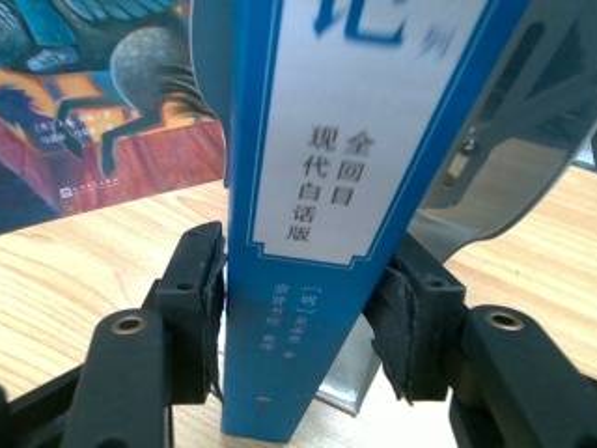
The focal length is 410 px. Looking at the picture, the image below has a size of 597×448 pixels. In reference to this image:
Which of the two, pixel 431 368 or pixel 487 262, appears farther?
pixel 487 262

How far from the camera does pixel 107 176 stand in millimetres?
220

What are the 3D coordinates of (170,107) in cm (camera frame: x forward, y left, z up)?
(22.7, 7.4, 6.7)

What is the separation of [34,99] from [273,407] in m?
0.178

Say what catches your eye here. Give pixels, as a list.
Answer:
- metal bookend (508,120)

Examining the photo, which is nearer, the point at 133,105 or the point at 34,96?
the point at 34,96

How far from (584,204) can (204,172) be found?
0.260 metres

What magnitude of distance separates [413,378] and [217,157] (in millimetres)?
200

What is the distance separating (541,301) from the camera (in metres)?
0.234

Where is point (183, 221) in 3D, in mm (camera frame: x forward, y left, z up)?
(228, 66, 2)

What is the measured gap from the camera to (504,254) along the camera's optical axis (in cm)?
25.3

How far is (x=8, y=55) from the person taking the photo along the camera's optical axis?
0.549ft

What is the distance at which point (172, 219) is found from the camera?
0.748 feet

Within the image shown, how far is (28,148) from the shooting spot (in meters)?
0.191

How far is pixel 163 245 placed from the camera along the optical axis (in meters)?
0.215

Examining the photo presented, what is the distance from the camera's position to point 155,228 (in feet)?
0.726

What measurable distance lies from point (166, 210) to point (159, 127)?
0.048 meters

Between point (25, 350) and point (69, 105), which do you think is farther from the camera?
point (69, 105)
